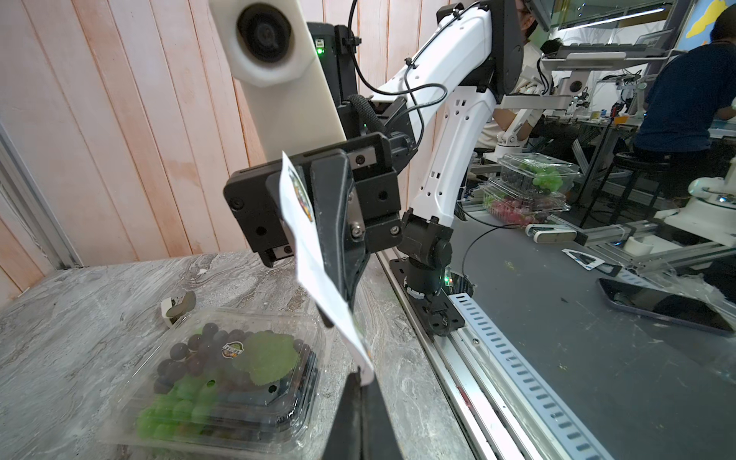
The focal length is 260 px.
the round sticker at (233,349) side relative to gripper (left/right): Left.
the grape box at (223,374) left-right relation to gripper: Left.
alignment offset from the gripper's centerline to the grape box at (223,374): 151 mm left and 166 mm down.
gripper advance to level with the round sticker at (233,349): 151 mm.
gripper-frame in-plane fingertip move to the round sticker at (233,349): 150 mm left and 159 mm down.
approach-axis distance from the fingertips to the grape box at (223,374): 125 mm.
